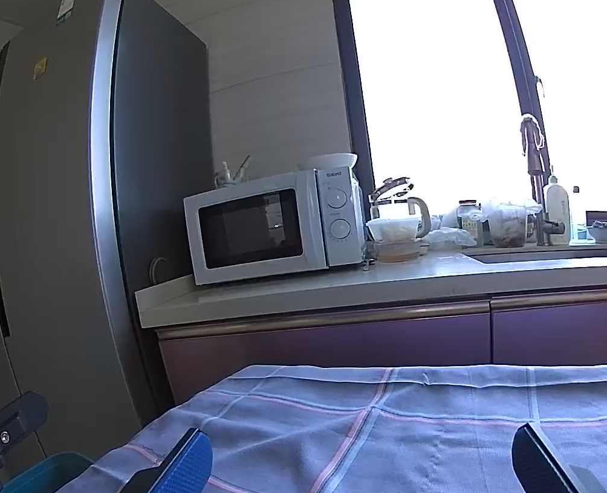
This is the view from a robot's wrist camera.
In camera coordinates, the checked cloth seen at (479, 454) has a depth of 10 in.
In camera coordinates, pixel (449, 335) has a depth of 26 in.
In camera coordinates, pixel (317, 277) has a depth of 34 in.
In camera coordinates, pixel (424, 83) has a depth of 51 in.
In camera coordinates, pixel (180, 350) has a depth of 31 in.
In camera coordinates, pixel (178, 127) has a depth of 44 in.
